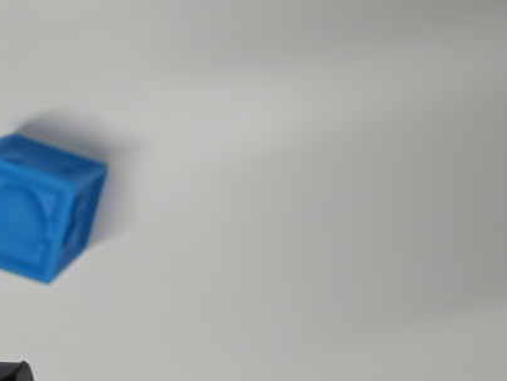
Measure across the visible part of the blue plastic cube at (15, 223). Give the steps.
True span ≈ 7.1 cm
Edge pixels: (2, 268), (41, 142)
Span in the image = √((41 - 2)² + (268 - 142)²) = 132 px
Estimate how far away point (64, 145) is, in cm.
35.0
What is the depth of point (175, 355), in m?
0.38
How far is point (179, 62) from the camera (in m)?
0.34
